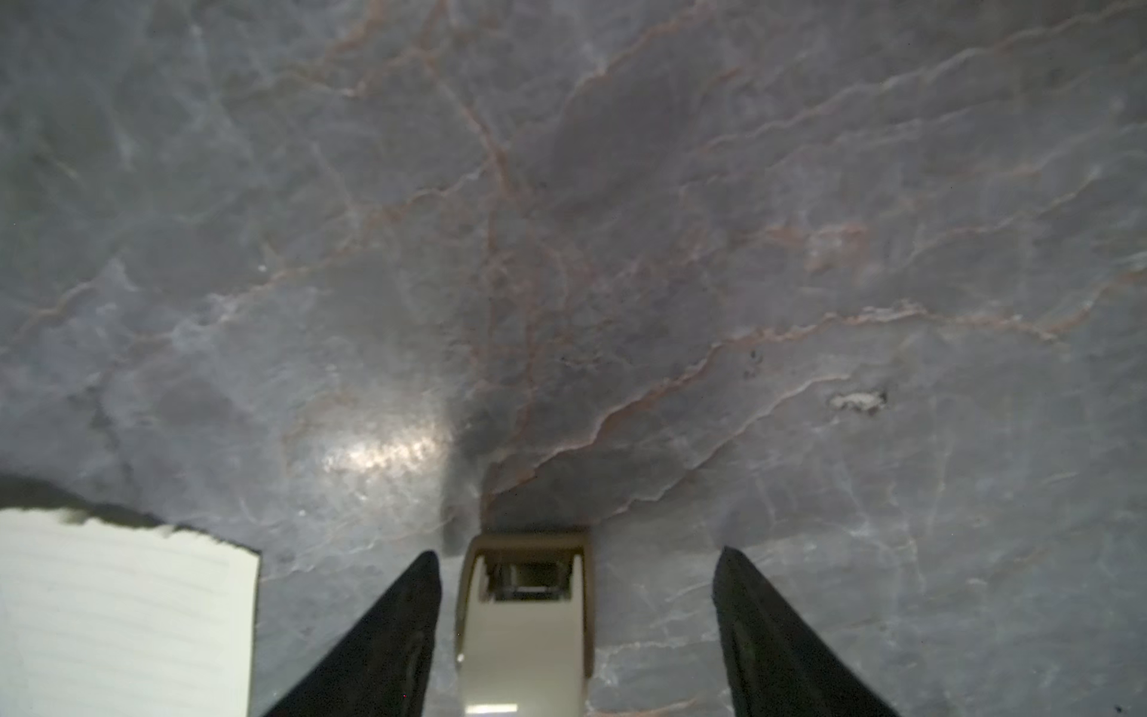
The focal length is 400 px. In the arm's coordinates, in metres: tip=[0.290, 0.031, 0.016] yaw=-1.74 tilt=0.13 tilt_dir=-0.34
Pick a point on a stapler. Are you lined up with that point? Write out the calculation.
Stapler: at (524, 621)
Spot straight below the gripper: (578, 578)
Error right in the picture ≈ -0.011 m
Error up in the picture ≈ 0.009 m (as if seen from straight overhead; perspective puts the point's pixel below the landing spot)
Picture right, in the arm's axes = (cos(yaw), sin(yaw)) = (cos(-1.74), sin(-1.74)) = (-0.168, -0.986)
Picture up, in the arm's axes = (-sin(yaw), cos(yaw)) = (0.986, -0.168)
Move = error right × picture right + error up × picture up = -0.011 × (-0.168, -0.986) + 0.009 × (0.986, -0.168) = (0.011, 0.009) m
Goal = tip + move = (0.290, 0.031) + (0.011, 0.009) = (0.301, 0.040) m
Length of the move = √(0.011² + 0.009²) = 0.014 m
Lined up (within 0.02 m)? 0.014 < 0.02, so yes
